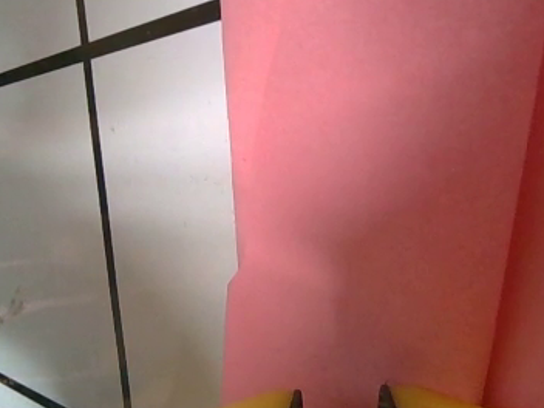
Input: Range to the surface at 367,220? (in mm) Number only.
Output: 89
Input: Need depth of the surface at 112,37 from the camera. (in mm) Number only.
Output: 140
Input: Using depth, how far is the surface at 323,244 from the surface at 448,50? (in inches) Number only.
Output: 1.4
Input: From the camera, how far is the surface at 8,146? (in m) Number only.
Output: 0.192
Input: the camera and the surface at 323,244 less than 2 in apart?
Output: No
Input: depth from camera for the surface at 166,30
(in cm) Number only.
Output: 12.5
